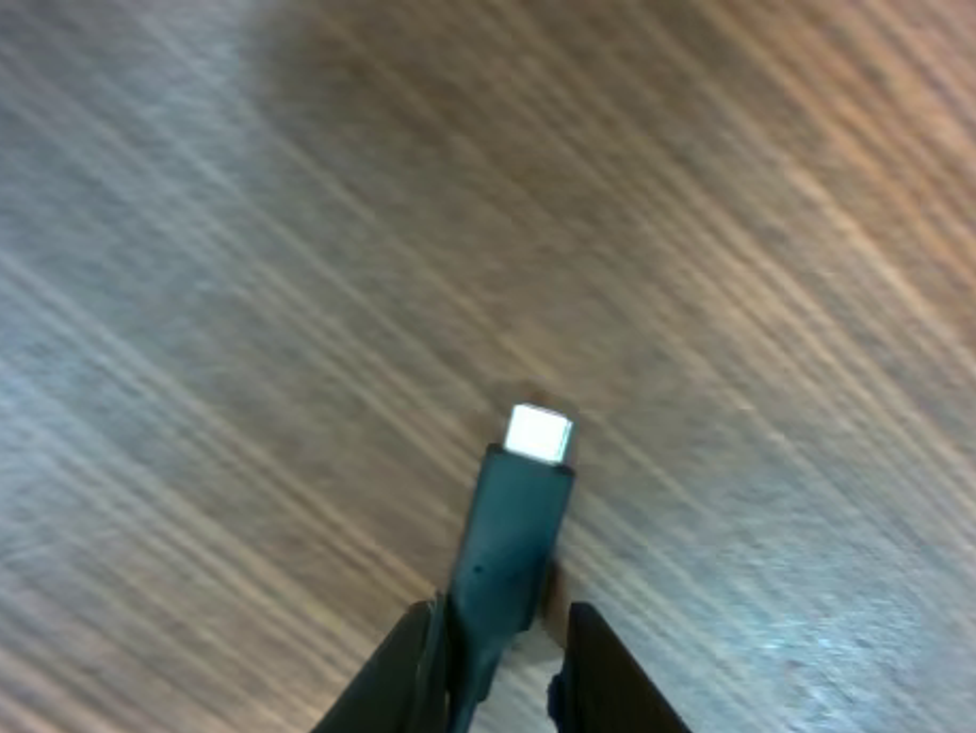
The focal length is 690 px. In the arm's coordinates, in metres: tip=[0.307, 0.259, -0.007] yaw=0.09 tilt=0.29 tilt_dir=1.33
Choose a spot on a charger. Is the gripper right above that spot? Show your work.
Charger: pixel (516, 531)
Where the gripper would land: (501, 627)
Offset right in the image ~ 0.002 m
Offset up in the image ~ 0.014 m
Image right, in the arm's axes = (cos(yaw), sin(yaw)) = (cos(0.09), sin(0.09)) = (0.996, 0.090)
Image up, in the arm's axes = (-sin(yaw), cos(yaw)) = (-0.090, 0.996)
Move = offset right * image right + offset up * image up = 0.002 * (0.996, 0.090) + 0.014 * (-0.090, 0.996) = (0.001, 0.014) m
Goal = tip + move = (0.307, 0.259) + (0.001, 0.014) = (0.308, 0.273) m
Length of the move = sqrt(0.001**2 + 0.014**2) = 0.014 m
Lined up (within 0.02 m)? 0.014 < 0.02, so yes
